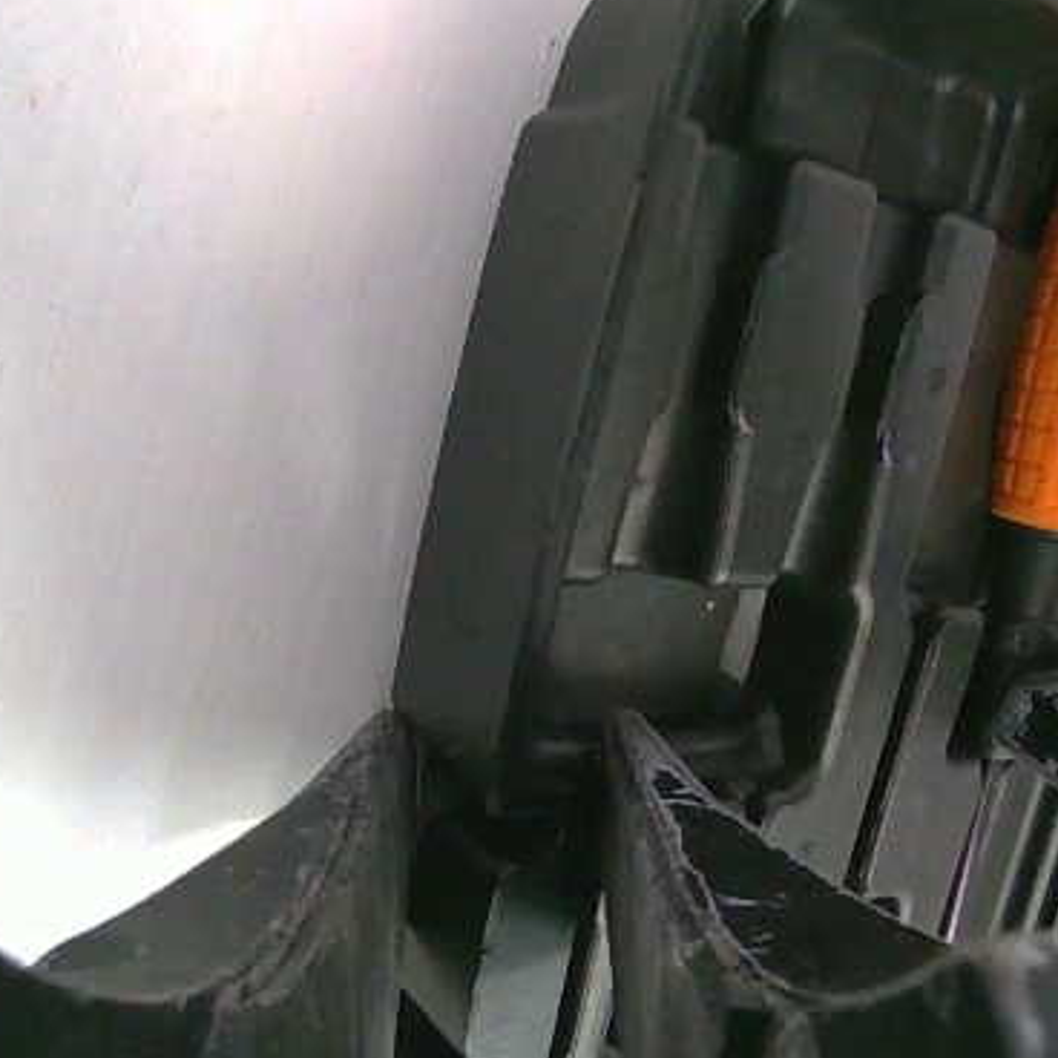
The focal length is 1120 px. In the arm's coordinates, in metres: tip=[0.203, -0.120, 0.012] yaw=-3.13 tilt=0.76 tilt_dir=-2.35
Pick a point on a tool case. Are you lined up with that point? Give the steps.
Tool case: at (711, 513)
Spot straight below the gripper: (500, 739)
Gap right in the picture: about 0.023 m
Gap up in the picture: about 0.031 m
Picture right, in the arm's axes = (cos(yaw), sin(yaw)) = (cos(-3.13), sin(-3.13)) = (-1.000, -0.012)
Picture up, in the arm's axes = (-sin(yaw), cos(yaw)) = (0.012, -1.000)
Move = gap right * picture right + gap up * picture up = 0.023 * (-1.000, -0.012) + 0.031 * (0.012, -1.000) = (-0.023, -0.031) m
Goal = tip + move = (0.203, -0.120) + (-0.023, -0.031) = (0.180, -0.151) m
Length of the move = sqrt((-0.023)^2 + (-0.031)^2) = 0.039 m
Lined up (within 0.02 m)? 0.039 >= 0.02, so no
